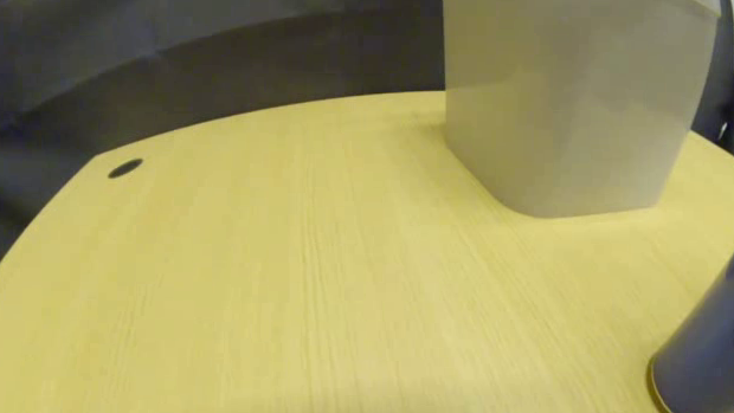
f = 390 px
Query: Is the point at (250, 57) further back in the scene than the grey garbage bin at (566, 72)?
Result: yes
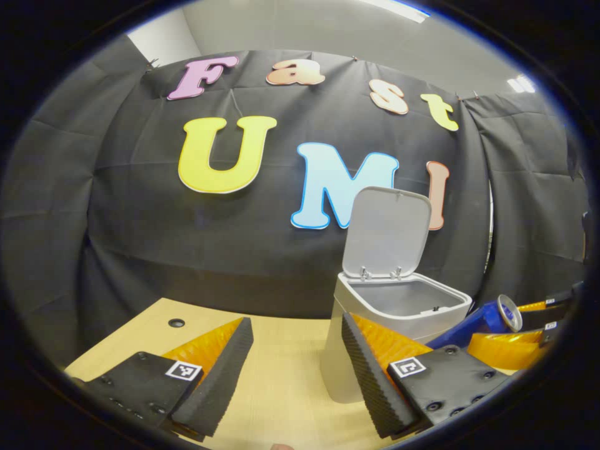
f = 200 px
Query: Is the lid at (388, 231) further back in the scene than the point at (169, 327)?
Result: no
